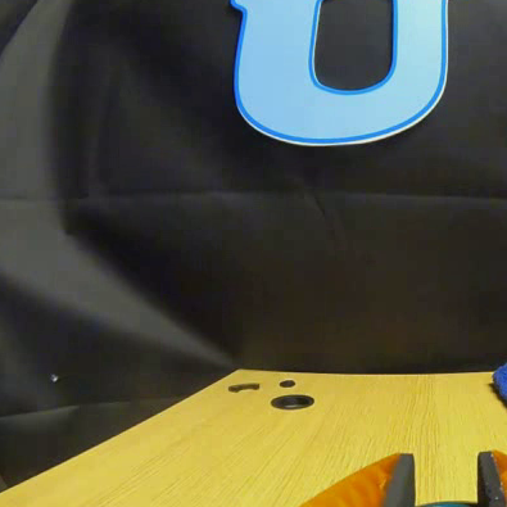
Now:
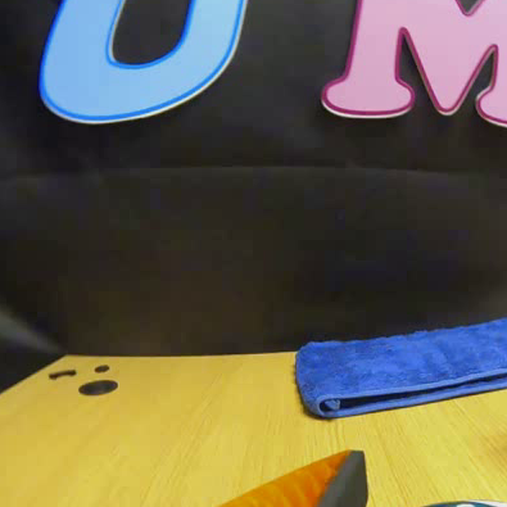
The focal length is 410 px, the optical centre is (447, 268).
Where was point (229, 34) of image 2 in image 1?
[437, 68]
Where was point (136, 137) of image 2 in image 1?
[348, 162]
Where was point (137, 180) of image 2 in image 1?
[346, 203]
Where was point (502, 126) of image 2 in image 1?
out of view
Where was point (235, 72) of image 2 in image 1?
[444, 105]
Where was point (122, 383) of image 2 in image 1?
[317, 397]
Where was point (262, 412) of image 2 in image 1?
[482, 424]
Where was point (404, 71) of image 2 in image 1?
out of view
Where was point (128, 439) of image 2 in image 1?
[347, 450]
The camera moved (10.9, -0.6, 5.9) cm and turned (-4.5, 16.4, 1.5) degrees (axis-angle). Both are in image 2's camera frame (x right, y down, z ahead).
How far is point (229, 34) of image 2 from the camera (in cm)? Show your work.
In image 1: (437, 68)
Lens distortion: too large to triangulate
Depth by eye ≈ 36.8 cm
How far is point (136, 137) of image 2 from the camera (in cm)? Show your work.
In image 1: (348, 162)
Lens distortion: too large to triangulate
Depth by eye ≈ 37.2 cm
